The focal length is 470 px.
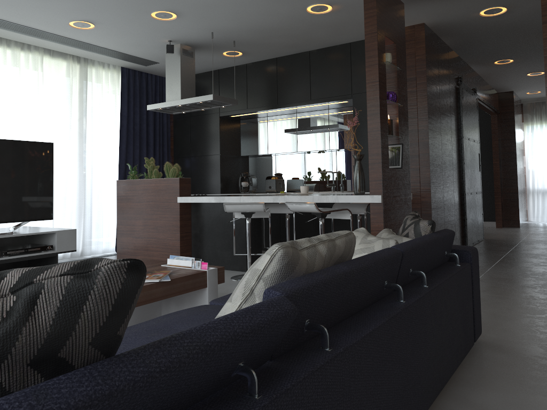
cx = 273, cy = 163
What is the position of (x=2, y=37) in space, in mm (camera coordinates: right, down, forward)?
(-2972, -1383, 5183)

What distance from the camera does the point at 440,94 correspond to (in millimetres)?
5441

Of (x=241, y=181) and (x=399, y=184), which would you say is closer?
(x=399, y=184)

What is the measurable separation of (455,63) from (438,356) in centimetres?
507

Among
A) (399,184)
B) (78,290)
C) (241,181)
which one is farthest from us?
(241,181)

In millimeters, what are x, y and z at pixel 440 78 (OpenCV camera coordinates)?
(1930, -974, 5454)

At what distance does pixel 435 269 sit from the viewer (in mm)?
2188

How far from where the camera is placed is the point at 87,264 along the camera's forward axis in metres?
0.66

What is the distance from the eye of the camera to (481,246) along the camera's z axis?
6.21 m

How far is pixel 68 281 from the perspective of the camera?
2.07 feet

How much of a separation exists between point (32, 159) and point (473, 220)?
5400 millimetres

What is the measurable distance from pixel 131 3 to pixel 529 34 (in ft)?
14.5

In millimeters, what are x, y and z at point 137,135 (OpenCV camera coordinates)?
(-1935, -385, 6716)

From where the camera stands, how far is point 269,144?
681 cm

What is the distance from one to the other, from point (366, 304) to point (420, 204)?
3675mm

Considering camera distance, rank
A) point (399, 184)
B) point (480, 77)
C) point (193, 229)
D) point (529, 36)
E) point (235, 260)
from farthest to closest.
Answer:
point (480, 77) > point (529, 36) > point (193, 229) > point (235, 260) > point (399, 184)

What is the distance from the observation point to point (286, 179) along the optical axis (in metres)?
6.86

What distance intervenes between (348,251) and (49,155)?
363cm

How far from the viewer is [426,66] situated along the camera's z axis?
4.98 meters

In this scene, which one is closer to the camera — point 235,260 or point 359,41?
point 235,260

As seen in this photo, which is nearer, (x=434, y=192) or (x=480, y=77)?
(x=434, y=192)

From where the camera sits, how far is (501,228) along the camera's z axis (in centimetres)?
868

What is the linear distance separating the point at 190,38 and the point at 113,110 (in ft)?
5.87
